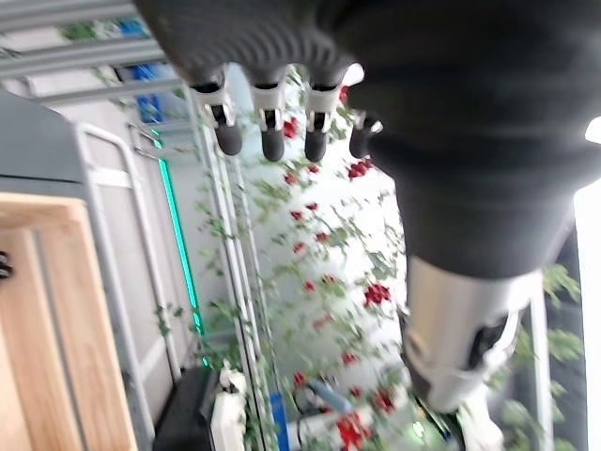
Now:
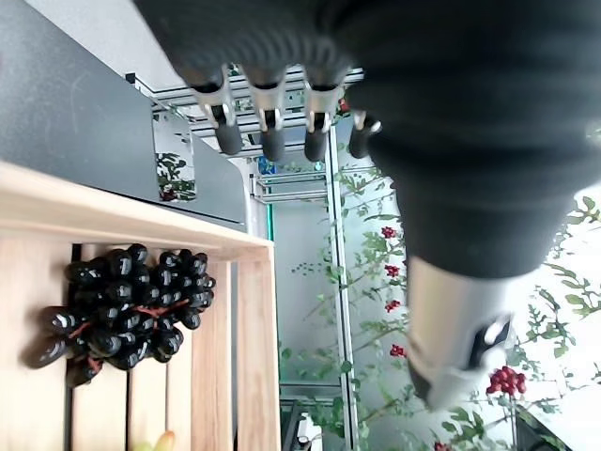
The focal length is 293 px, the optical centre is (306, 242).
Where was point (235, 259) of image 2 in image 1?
[31, 226]
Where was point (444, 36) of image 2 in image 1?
on the gripper
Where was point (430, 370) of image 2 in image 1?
on the gripper
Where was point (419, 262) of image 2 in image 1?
on the gripper
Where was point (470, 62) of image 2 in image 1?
on the gripper
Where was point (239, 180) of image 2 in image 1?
[68, 129]
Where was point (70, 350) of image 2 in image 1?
out of view
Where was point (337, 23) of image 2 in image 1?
on the gripper
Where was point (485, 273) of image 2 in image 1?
on the gripper
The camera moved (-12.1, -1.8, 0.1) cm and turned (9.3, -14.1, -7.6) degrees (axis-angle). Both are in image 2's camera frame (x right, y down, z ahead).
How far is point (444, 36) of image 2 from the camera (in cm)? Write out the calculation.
Match in image 1: it moves with the camera, so can't triangulate
Depth by eye ≈ 4.7 cm
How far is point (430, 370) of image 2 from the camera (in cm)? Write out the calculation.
Match in image 1: it moves with the camera, so can't triangulate
Depth by eye ≈ 7.6 cm
